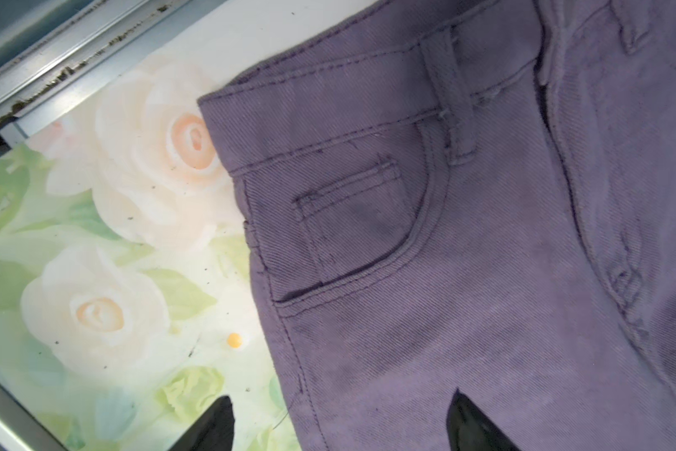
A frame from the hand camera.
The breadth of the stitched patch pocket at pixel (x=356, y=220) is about 5.7 cm.
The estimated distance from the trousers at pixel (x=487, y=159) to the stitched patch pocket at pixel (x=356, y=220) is 7.9 cm.
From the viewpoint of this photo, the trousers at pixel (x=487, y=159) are 15.3 cm away.
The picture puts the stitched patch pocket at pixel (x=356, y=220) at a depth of 15.1 cm.
